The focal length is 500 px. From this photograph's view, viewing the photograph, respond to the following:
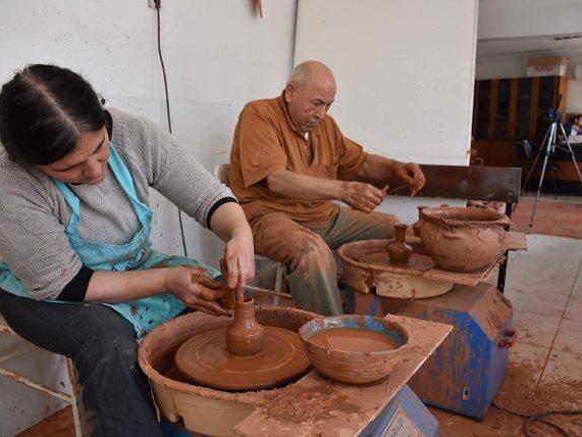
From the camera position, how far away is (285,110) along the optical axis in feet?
7.96

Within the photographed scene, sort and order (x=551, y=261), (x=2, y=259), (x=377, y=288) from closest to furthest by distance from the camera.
1. (x=2, y=259)
2. (x=377, y=288)
3. (x=551, y=261)

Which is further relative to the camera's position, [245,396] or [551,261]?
[551,261]

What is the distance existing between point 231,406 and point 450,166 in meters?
2.23

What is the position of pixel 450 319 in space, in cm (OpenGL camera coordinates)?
(58, -37, -183)

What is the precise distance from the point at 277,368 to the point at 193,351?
0.23m

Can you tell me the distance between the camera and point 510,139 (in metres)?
10.1

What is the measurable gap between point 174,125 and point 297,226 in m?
0.87

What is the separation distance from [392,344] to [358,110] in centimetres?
233

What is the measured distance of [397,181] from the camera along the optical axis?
2766mm

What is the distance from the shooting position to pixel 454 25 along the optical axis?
297cm

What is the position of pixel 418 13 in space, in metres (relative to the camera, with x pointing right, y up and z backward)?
(0.77, 1.24, -3.04)

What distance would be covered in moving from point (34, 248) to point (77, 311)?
0.62ft

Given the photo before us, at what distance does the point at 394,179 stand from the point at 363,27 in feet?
3.60

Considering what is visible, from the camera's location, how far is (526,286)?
3.61 meters

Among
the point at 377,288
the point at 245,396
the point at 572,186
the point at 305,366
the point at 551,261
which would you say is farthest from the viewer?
the point at 572,186

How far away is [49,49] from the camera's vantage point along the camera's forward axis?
6.15 ft

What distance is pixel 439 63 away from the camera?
9.85 feet

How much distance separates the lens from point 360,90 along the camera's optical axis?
322cm

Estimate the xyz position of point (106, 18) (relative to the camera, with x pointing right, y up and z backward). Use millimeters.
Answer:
(-766, 827, -2088)

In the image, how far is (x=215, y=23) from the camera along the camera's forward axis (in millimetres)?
2718

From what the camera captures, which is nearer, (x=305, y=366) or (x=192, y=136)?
(x=305, y=366)

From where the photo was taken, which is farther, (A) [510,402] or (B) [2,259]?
(A) [510,402]
